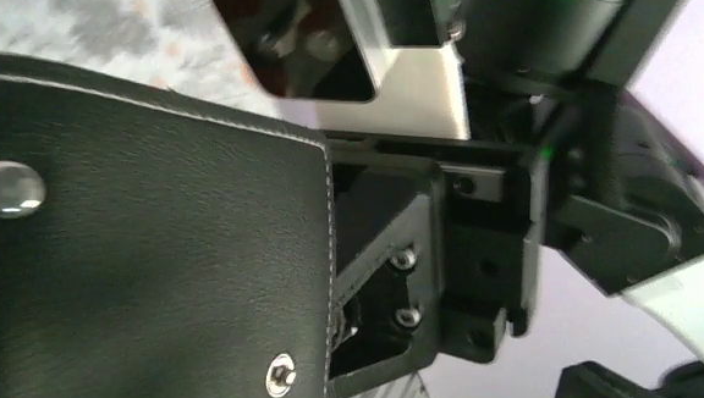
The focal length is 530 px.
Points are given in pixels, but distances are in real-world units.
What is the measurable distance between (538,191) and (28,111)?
135 millimetres

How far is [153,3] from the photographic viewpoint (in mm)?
591

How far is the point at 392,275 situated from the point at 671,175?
13.6 centimetres

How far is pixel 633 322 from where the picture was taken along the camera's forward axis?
2.367 feet

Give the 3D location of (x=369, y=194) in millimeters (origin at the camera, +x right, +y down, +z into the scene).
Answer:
(4, -1, 145)

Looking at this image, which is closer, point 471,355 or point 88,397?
point 88,397

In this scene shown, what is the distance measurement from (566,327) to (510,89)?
631mm

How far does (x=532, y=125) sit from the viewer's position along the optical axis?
0.739 feet

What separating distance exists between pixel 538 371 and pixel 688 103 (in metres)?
0.408

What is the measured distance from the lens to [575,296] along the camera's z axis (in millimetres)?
741

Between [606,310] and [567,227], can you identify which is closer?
[567,227]

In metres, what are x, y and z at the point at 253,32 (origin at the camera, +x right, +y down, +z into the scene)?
(-0.027, -0.046, 0.144)

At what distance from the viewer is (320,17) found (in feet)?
0.431

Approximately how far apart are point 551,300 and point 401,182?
0.678 m

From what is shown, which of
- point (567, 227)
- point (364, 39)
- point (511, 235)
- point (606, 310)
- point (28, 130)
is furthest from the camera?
point (606, 310)

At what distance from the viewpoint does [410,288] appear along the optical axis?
0.499ft

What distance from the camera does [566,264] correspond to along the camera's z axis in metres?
0.734

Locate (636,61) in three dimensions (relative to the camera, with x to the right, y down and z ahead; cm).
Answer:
(10.7, -5.2, 20.9)

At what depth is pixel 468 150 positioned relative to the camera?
161mm

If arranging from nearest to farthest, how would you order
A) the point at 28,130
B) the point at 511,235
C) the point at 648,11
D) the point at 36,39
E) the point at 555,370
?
the point at 28,130 → the point at 511,235 → the point at 648,11 → the point at 36,39 → the point at 555,370

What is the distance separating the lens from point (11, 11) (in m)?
0.421

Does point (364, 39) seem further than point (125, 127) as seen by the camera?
Yes

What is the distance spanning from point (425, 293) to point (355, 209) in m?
0.036
